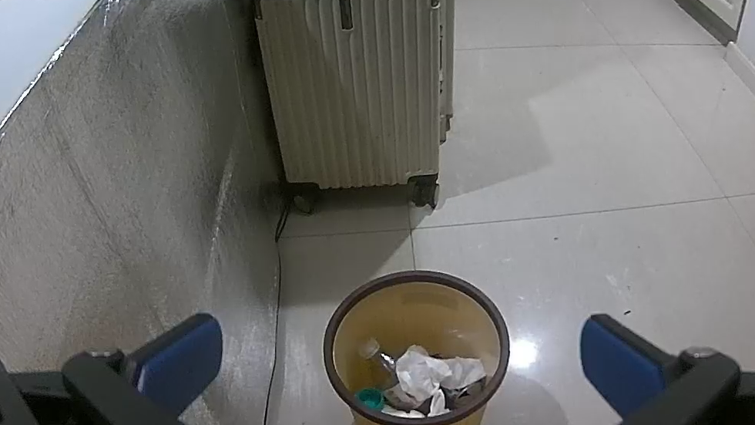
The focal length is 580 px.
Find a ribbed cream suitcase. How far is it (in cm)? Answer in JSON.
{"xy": [348, 24], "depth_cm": 102.2}
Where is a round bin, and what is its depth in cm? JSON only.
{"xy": [438, 312], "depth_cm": 86.4}
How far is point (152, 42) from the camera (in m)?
0.56
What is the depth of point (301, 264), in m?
1.20
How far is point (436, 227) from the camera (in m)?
1.27
